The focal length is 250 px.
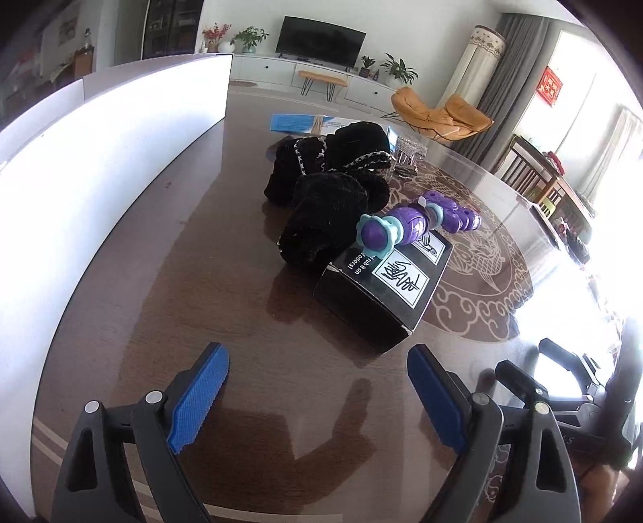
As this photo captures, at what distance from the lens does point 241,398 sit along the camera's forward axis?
10.1 centimetres

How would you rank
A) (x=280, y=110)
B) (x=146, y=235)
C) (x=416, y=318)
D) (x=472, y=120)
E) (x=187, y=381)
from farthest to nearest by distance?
(x=472, y=120) > (x=280, y=110) > (x=146, y=235) > (x=416, y=318) > (x=187, y=381)

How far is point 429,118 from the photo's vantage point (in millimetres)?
1384

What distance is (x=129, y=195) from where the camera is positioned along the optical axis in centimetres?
14.0

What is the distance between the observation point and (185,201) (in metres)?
0.161

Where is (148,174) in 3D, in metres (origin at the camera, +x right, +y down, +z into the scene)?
(-0.139, -0.086, 0.157)

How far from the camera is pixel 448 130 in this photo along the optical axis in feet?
4.440

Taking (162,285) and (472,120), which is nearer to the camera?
(162,285)

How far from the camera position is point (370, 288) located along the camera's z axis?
11.3 cm

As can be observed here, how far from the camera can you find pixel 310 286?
14.6 cm

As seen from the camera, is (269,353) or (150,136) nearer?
(269,353)

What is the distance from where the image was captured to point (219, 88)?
0.220m

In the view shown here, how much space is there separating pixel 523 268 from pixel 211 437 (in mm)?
376

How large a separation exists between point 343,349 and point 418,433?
66 mm

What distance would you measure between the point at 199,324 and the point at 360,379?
0.289 feet

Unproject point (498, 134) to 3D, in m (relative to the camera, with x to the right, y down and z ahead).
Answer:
(1.723, -1.366, 1.551)

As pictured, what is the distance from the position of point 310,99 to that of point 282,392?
518 millimetres

